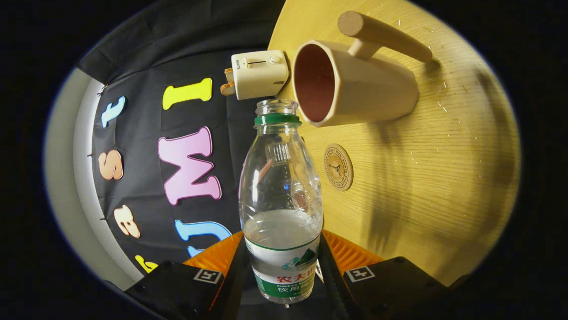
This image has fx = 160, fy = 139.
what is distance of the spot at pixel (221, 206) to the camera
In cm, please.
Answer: The camera is 63.2 cm from the spot at pixel (221, 206).
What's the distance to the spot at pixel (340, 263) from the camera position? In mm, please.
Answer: Close to 79 mm.
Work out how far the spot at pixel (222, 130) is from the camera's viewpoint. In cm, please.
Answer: Around 66.1 cm.
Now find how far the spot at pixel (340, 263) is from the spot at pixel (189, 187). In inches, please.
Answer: Looks like 27.3 in.
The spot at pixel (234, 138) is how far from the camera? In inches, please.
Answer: Roughly 26.3 in.
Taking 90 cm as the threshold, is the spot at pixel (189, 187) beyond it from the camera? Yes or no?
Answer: no
